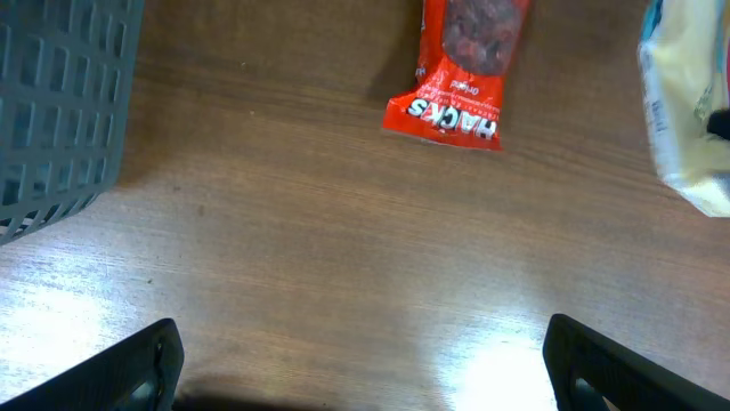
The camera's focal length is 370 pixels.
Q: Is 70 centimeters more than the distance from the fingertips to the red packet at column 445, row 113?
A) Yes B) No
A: A) Yes
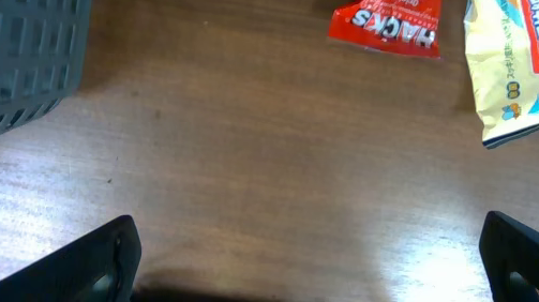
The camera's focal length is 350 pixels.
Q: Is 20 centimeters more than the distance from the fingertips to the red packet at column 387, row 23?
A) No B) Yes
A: A) No
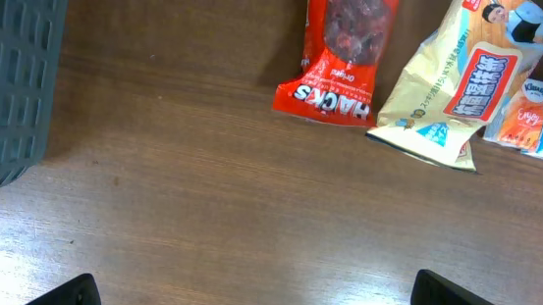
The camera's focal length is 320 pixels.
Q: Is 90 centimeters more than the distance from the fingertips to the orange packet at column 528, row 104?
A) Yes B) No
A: A) Yes
